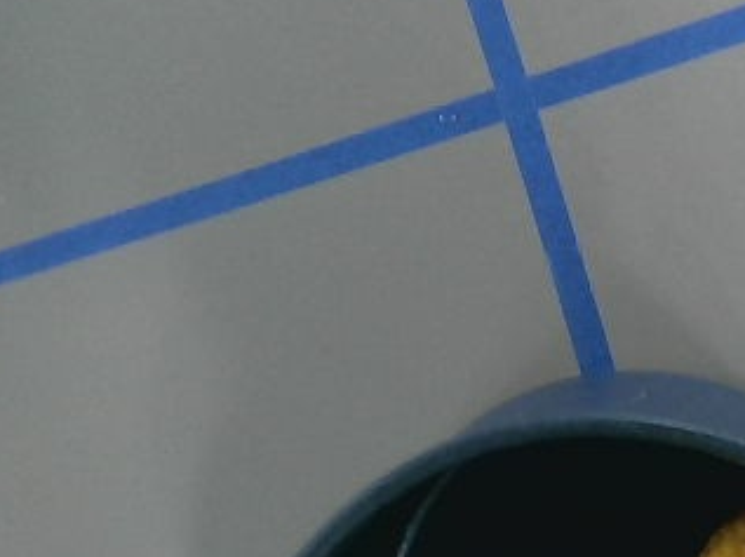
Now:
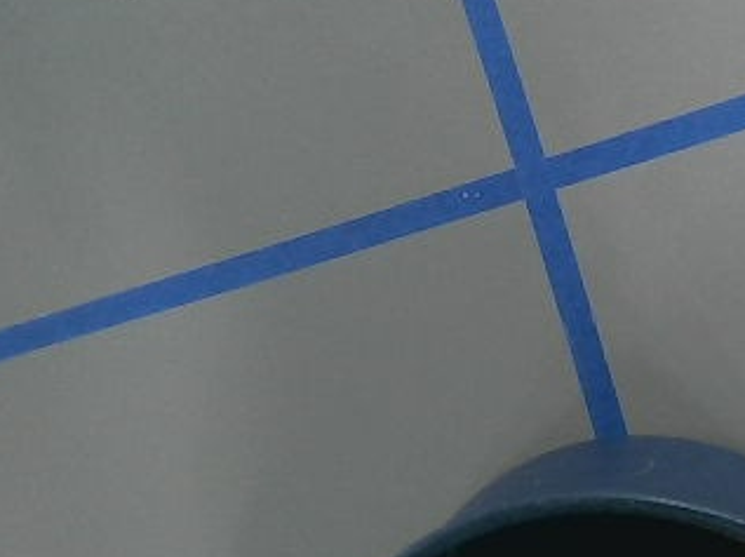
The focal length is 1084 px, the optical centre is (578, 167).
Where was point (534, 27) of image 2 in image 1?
out of view
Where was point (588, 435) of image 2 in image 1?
[573, 371]
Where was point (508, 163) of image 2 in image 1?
[488, 83]
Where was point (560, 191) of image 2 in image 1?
[542, 112]
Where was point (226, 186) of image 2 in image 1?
[184, 112]
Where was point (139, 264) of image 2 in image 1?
[91, 197]
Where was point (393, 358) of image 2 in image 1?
[365, 293]
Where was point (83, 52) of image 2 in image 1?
out of view
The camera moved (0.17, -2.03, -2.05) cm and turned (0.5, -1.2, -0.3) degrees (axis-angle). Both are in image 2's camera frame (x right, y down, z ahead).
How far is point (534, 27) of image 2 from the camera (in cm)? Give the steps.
Match in image 1: out of view, so can't triangulate
Depth by eye ≈ 33.2 cm
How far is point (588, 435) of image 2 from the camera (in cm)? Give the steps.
Match in image 1: (573, 371)
Lens distortion: small
Without the rotation = (573, 371) rotated by (-0.5, 1.2, 0.3) degrees = (595, 381)
Shift in y = 381 - 435 = -54 px
Pixels from centre = 381 - 167 = 214 px
Depth = (focal length · move down - pixels from centre · move ahead) / shift = (1084 · (-2.03) - 214 · (-2.05)) / (-54) = (-2200.52 - (-438.7)) / (-54) = -1761.82 / (-54) = 32.6 cm
